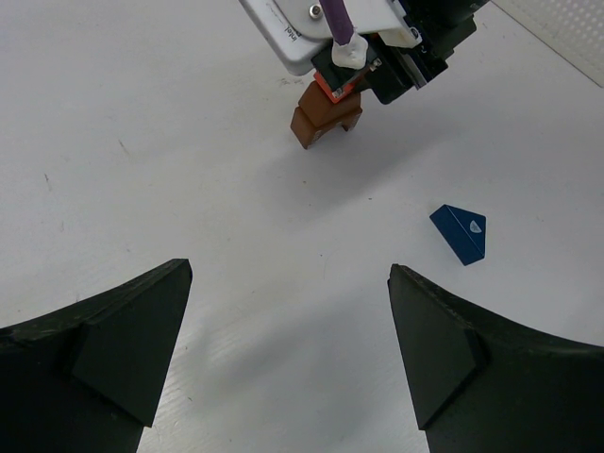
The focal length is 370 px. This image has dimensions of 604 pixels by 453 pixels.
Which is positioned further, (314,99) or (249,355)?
(314,99)

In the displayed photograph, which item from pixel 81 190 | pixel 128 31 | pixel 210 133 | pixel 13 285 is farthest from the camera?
pixel 128 31

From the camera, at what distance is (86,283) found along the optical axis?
0.903ft

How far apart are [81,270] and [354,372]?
0.223m

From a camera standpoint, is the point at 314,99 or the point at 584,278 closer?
the point at 314,99

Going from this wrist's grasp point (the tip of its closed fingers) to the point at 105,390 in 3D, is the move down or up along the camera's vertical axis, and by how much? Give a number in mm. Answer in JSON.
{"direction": "down", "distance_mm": 22}

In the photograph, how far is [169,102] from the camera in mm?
343

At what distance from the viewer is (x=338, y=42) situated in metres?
0.142

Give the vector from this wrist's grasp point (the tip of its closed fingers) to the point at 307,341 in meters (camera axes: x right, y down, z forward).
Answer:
(0.010, 0.071, 0.142)

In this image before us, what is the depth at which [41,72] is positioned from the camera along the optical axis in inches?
12.93

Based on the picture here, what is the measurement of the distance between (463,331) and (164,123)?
0.323m

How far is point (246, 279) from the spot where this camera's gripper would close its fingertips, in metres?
0.157

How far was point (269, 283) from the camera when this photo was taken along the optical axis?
302 mm

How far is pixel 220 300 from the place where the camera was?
0.952ft

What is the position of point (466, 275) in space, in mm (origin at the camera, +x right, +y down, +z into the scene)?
(152, 42, 340)

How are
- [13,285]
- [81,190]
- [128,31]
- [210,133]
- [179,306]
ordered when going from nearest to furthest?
[179,306] → [13,285] → [81,190] → [210,133] → [128,31]

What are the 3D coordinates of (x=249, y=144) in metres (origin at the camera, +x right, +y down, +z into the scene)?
(-0.048, -0.079, 0.344)

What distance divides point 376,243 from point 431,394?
238 mm

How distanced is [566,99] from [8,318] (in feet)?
2.001

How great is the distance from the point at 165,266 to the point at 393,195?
263 millimetres

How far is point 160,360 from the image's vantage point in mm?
122

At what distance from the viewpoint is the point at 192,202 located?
314mm

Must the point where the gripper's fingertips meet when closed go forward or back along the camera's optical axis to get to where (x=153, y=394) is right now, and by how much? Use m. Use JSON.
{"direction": "back", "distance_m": 0.033}

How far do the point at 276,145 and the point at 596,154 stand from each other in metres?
0.378

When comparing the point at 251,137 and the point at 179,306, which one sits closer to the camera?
the point at 179,306

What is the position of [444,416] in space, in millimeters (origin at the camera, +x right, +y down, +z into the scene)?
(36, 47, 92)

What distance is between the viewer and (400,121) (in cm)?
38.9
